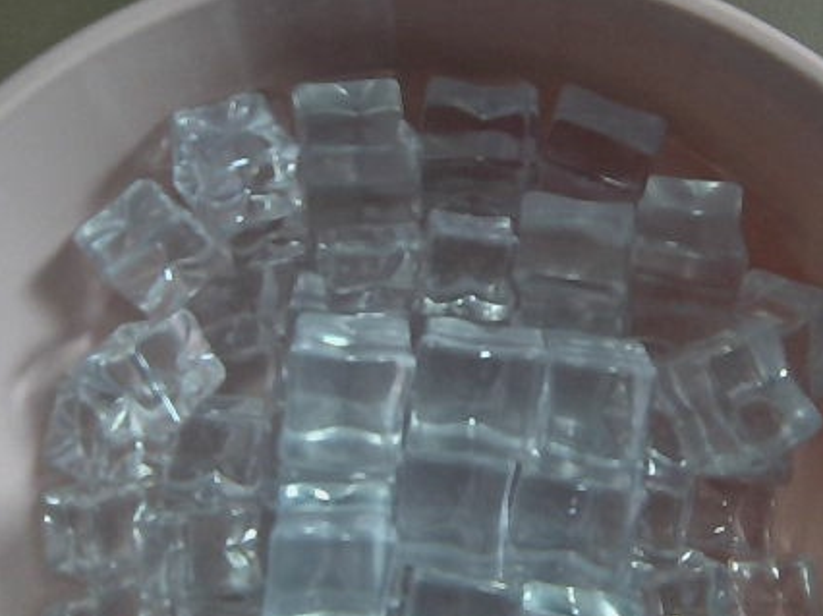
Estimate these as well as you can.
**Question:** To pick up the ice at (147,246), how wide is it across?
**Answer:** I'd put it at 2.0 centimeters.

